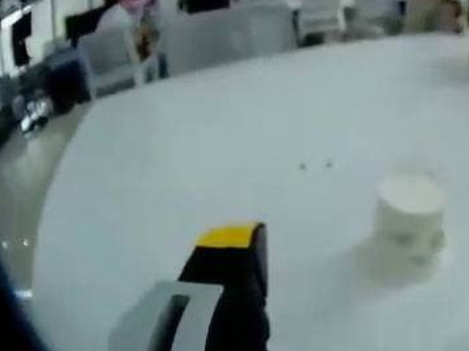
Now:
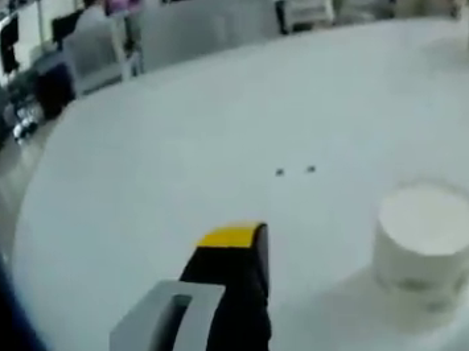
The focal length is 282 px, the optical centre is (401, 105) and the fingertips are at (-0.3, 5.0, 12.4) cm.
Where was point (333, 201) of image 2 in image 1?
[339, 193]
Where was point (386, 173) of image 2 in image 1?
[390, 171]
